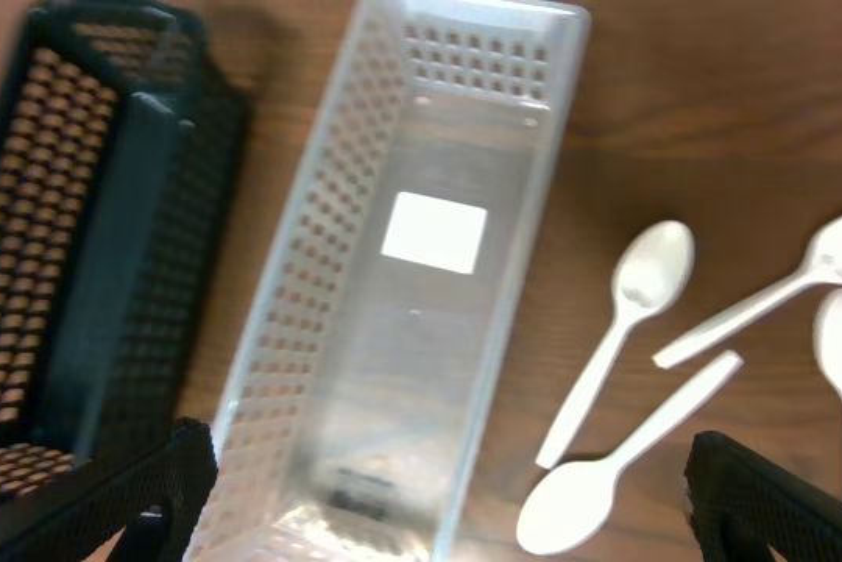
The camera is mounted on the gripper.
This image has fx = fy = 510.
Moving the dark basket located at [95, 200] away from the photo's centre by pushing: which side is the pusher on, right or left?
right
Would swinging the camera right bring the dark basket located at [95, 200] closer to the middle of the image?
no
